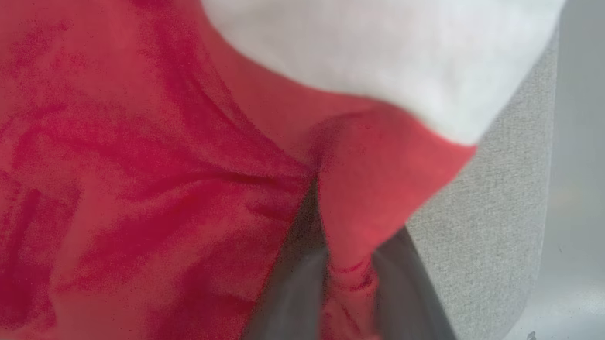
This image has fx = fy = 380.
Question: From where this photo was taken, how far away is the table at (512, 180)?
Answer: approximately 20.6 centimeters

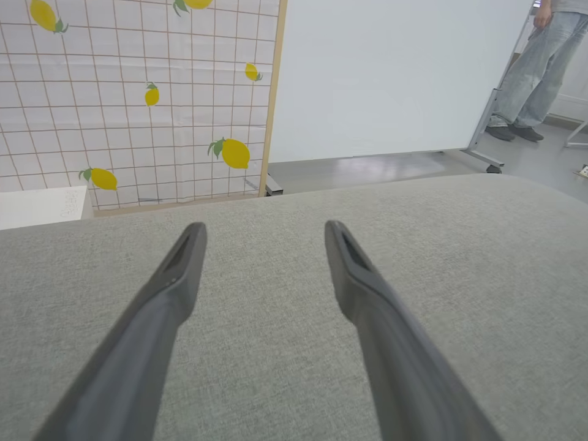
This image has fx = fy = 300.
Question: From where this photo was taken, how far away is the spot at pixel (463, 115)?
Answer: approximately 136.9 centimeters

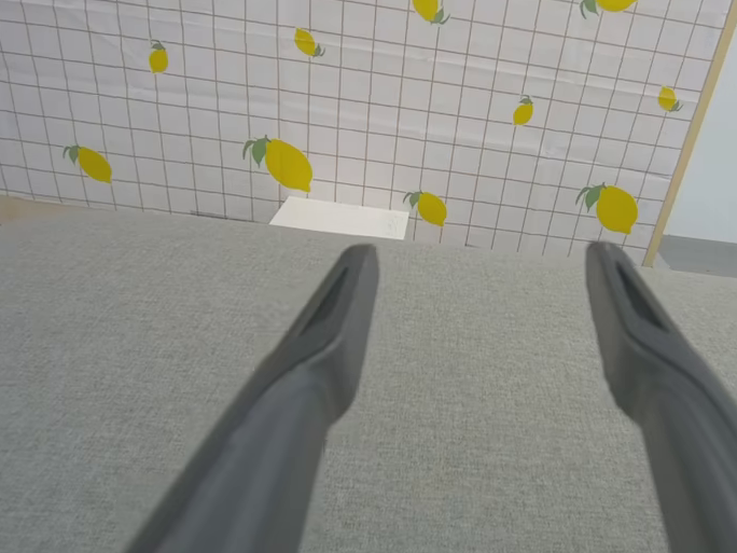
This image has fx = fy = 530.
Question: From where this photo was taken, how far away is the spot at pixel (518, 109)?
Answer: approximately 80.7 centimeters

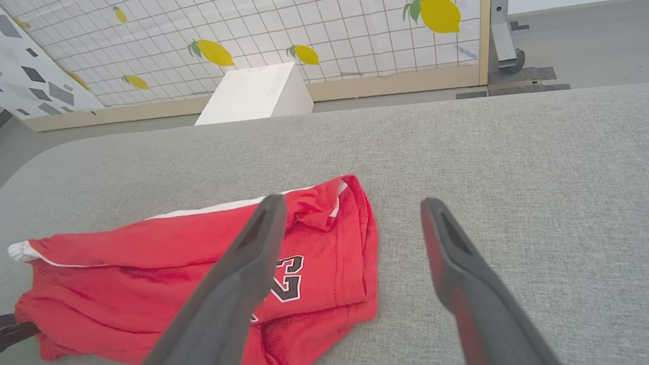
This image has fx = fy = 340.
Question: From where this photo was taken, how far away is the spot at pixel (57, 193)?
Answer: approximately 45.0 centimeters

